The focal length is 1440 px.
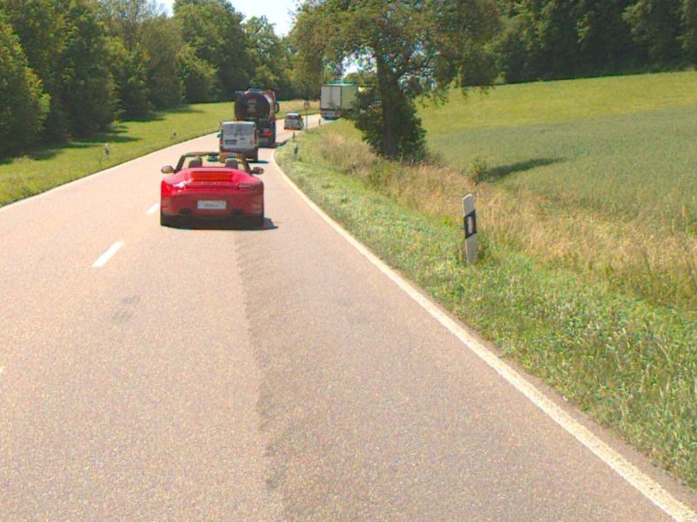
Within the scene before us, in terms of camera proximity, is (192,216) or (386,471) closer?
(386,471)

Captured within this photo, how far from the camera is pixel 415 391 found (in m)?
9.29

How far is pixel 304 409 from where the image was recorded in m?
8.46

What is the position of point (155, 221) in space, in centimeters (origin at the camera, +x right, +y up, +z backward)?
(-359, 68, -2674)

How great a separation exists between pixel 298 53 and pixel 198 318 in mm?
55172

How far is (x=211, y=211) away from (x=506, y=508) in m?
18.0

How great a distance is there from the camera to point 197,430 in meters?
7.87

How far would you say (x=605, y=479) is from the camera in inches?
274

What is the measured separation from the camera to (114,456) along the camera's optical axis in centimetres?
721

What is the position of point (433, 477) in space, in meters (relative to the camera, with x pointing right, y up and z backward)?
(0.39, -0.96, -6.88)

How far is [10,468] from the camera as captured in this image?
684cm

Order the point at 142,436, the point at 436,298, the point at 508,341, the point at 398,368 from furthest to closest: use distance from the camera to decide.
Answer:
the point at 436,298
the point at 508,341
the point at 398,368
the point at 142,436

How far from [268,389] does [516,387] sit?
5.39ft

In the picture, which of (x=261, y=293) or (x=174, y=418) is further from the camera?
(x=261, y=293)

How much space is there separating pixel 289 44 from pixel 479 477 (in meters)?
64.1

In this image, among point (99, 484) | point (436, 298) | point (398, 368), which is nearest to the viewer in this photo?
point (99, 484)

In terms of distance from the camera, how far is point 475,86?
6585 centimetres

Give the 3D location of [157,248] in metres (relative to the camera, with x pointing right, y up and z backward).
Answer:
(-2.72, 0.17, -20.51)

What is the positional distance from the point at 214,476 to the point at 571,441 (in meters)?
2.08

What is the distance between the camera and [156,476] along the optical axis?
6.69 metres

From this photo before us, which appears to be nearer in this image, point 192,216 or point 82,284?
point 82,284

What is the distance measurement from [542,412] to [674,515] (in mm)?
2128

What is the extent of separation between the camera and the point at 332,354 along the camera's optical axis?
10.7 meters
